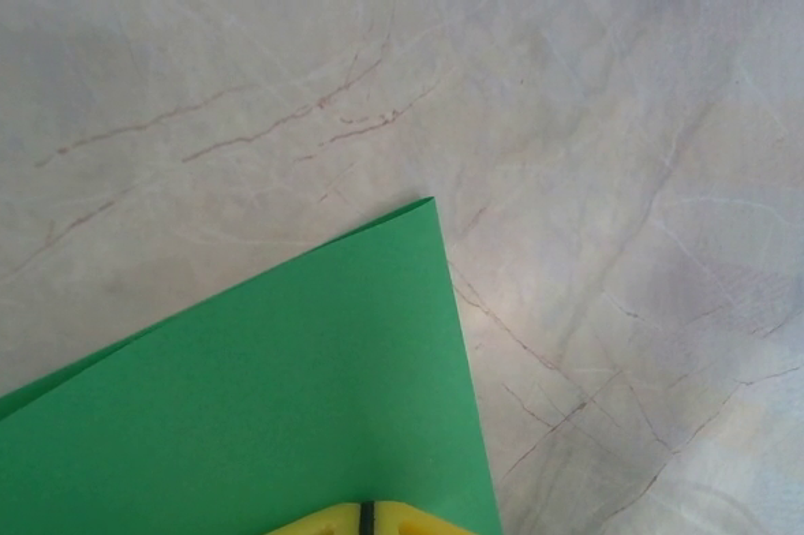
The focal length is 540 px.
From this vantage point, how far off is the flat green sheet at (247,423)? 73 mm
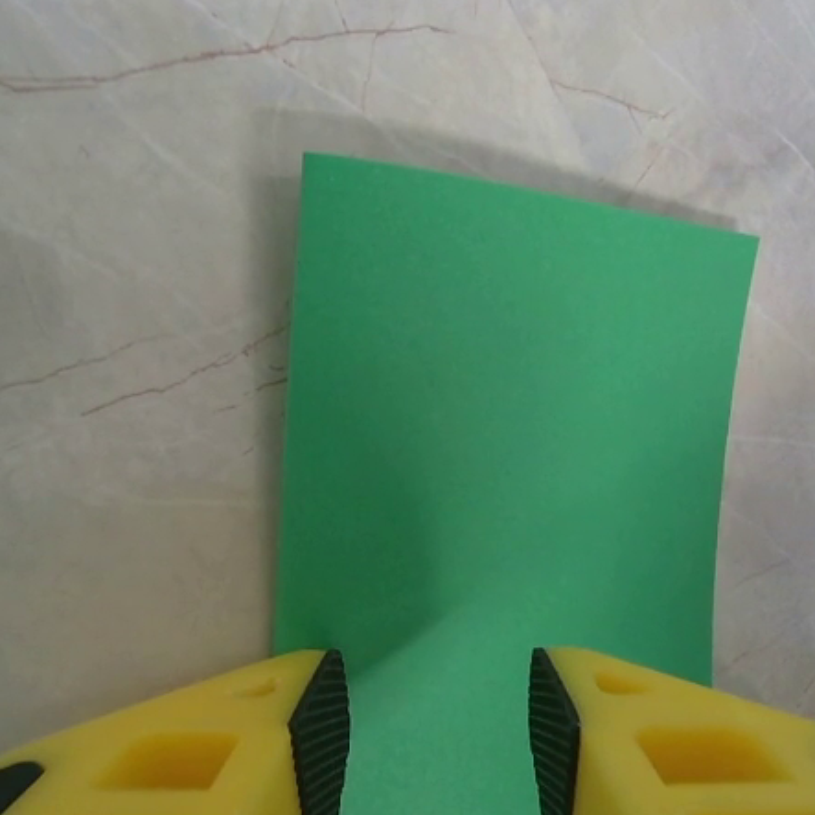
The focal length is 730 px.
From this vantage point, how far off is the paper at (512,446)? 107 mm
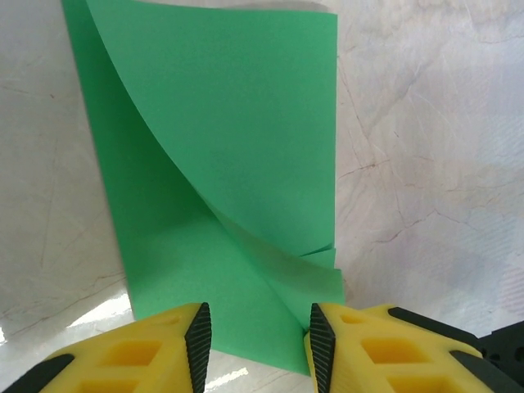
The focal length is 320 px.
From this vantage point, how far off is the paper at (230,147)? 114 mm
